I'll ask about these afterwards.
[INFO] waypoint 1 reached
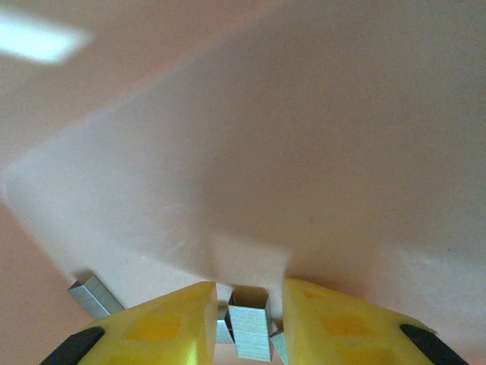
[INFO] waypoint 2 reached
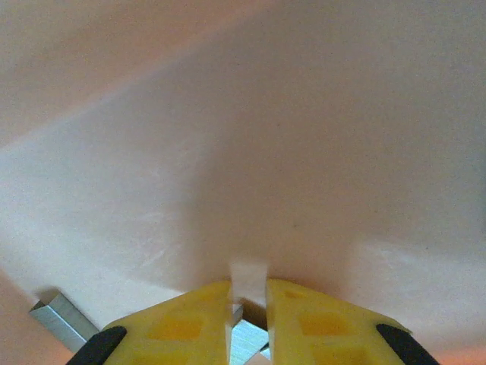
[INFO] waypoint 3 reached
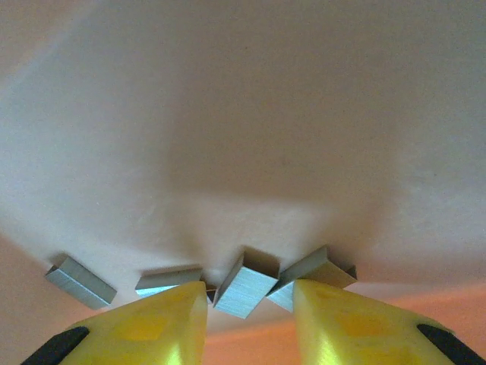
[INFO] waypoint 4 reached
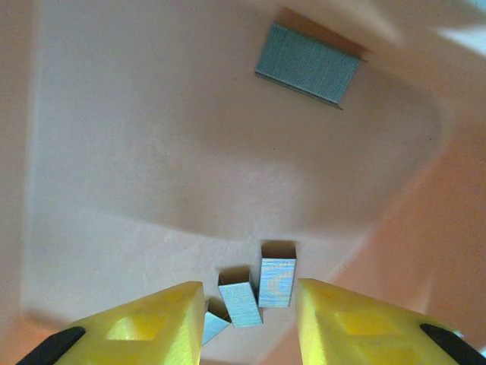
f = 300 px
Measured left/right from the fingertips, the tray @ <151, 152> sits 0.03 metres to the left.
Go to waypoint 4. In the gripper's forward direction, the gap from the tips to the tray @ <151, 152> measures 0.02 metres.
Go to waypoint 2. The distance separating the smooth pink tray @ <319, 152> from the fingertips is 0.05 metres.
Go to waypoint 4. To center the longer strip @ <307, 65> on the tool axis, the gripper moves 0.01 metres to the right and 0.07 metres up.
